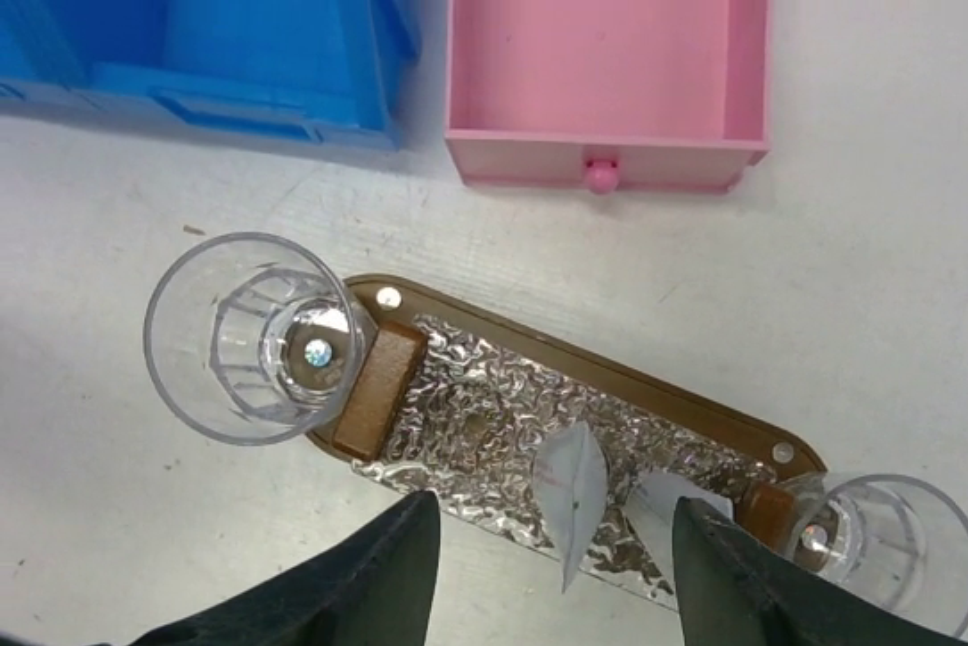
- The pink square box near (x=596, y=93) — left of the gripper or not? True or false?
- false
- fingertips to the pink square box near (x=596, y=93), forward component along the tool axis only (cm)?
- approximately 30.3 centimetres
